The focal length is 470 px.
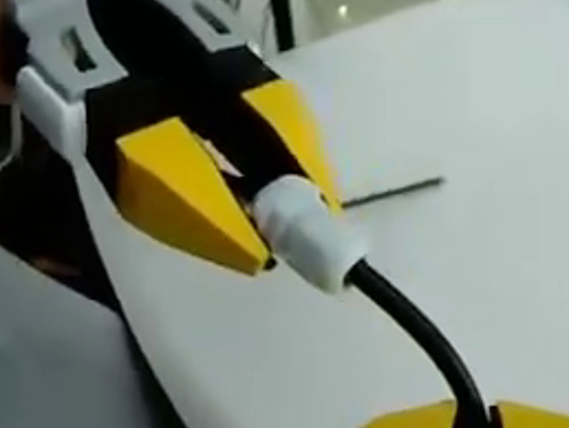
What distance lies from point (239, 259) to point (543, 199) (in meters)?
0.34

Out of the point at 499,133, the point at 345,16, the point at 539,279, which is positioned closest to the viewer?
the point at 539,279

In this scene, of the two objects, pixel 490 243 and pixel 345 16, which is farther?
pixel 345 16

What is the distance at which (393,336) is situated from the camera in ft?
1.02

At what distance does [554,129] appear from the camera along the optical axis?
1.422 feet

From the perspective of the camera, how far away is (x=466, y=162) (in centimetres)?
42.1

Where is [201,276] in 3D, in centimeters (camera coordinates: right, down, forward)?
(-7.1, 5.1, 38.2)

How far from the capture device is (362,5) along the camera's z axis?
2.75 metres

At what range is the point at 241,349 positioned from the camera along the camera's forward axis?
0.33 m

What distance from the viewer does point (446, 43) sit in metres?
0.61

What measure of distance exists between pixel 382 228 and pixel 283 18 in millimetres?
519

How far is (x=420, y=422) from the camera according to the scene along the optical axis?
0.295ft

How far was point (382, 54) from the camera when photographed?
1.993ft

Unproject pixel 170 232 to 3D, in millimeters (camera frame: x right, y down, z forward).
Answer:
(-32, 5, 129)

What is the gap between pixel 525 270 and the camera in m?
0.32

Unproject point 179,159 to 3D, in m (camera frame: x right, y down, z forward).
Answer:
(-0.029, -0.014, 0.123)

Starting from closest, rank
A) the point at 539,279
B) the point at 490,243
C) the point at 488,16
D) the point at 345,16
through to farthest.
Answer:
the point at 539,279
the point at 490,243
the point at 488,16
the point at 345,16

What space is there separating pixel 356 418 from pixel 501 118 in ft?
1.17

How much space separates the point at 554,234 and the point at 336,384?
0.710 feet

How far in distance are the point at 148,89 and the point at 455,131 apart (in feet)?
1.30

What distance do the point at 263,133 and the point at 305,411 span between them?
0.693 feet

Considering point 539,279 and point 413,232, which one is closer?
point 539,279

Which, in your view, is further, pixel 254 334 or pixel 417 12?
pixel 417 12
